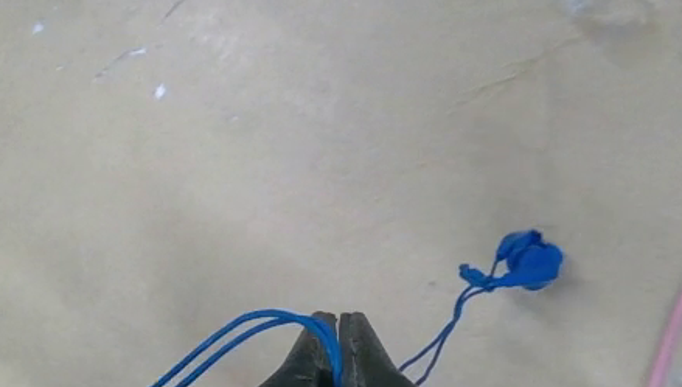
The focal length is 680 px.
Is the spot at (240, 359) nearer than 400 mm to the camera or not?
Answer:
Yep
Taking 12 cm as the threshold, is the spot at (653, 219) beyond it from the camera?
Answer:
Yep
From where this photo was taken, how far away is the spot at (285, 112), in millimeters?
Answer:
The depth is 305 mm.
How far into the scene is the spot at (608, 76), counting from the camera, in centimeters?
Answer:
I'd estimate 27.9 cm.
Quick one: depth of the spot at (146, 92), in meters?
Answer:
That's 0.319 m.
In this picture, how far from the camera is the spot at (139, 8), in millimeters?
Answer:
It's roughly 322 mm from the lens.
